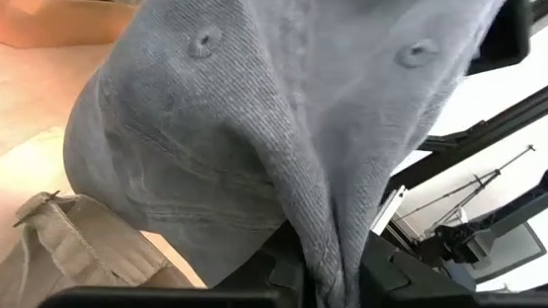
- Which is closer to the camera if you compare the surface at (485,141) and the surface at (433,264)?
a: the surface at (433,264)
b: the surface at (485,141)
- b: the surface at (485,141)
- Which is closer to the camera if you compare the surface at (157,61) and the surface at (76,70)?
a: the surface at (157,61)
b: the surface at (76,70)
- a: the surface at (157,61)
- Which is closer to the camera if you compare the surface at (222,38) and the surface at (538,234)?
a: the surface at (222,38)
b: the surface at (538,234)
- a: the surface at (222,38)
